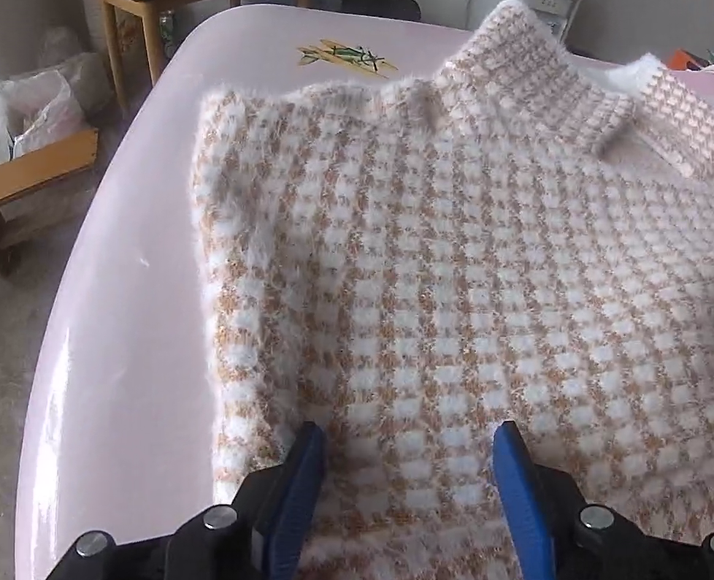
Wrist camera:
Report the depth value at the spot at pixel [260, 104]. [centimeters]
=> ~17.5 cm
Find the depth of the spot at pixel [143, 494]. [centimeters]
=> ~11.7 cm
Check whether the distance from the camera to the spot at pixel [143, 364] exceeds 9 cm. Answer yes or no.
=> yes
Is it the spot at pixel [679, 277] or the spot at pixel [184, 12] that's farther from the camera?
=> the spot at pixel [184, 12]
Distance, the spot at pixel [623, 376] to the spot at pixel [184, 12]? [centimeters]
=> ~151.3 cm
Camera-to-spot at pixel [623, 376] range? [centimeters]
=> ~13.2 cm
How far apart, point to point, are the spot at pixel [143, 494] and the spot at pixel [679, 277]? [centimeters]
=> ~21.6 cm
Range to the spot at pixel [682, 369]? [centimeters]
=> ~13.0 cm
